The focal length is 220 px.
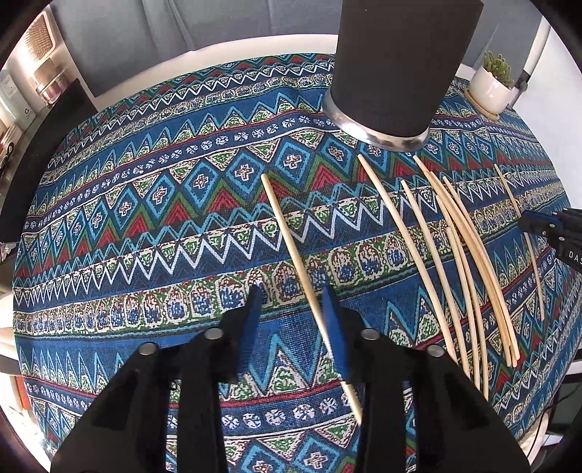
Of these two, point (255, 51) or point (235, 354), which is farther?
point (255, 51)

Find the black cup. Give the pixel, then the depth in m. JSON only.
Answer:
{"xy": [397, 66], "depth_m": 0.109}

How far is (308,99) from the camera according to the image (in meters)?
0.20

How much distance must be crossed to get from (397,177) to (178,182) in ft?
0.59

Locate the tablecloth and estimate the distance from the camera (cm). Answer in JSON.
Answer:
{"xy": [146, 218], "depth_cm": 15.0}

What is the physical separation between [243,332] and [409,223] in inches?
5.32

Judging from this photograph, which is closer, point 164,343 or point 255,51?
point 164,343

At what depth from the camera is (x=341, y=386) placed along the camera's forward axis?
0.11m

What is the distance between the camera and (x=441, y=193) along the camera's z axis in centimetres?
15.2

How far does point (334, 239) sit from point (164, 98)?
27.0 cm

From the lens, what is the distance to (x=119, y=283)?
0.13 meters

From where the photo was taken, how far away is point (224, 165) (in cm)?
16.6

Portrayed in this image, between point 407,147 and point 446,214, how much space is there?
72 mm

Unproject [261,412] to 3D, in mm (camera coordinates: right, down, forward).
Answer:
(-17, 104, 103)

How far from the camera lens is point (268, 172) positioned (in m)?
0.17

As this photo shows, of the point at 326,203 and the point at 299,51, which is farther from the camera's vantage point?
the point at 299,51

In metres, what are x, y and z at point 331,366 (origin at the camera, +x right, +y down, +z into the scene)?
(0.024, 0.076, 0.115)

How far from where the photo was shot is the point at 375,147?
6.99 inches

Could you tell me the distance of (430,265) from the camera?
13.7 centimetres
